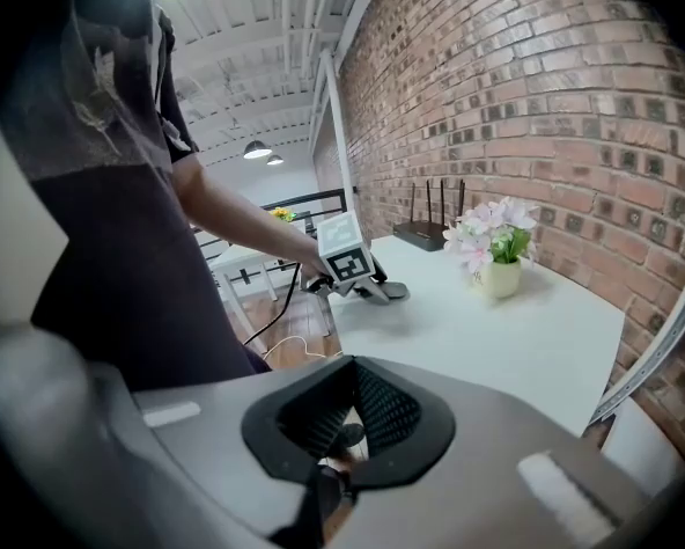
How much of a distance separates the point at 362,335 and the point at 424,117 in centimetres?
95.4

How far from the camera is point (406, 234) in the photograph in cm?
62.9

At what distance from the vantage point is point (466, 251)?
268 mm

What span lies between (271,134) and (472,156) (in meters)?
5.29

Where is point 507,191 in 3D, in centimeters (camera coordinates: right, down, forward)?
(51.2, -26.1, 37.9)

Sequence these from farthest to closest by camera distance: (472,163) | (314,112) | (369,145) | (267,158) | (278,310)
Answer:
1. (267,158)
2. (314,112)
3. (278,310)
4. (369,145)
5. (472,163)

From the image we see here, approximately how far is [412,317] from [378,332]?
0.07 metres

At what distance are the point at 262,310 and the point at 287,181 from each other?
419.2 cm

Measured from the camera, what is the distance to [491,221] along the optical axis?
0.23 metres

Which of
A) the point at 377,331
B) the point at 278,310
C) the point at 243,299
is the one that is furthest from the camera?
the point at 243,299

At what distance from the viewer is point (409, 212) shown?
100.4 cm

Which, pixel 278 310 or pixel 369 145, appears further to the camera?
pixel 278 310

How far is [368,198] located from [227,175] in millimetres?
4741

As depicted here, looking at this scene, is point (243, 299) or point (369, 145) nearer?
point (369, 145)

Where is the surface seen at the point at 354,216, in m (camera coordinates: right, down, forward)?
(0.017, -0.084, 0.243)

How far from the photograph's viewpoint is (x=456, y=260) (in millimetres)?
456

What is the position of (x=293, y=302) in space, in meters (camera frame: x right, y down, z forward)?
(-0.517, 0.297, 1.801)

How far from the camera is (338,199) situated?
217.2 cm

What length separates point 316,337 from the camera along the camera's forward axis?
51.58 inches

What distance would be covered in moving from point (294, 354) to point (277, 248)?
3.693 feet

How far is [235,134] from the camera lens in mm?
3378

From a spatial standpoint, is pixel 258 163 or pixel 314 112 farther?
pixel 258 163

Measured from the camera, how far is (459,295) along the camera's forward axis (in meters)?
0.33
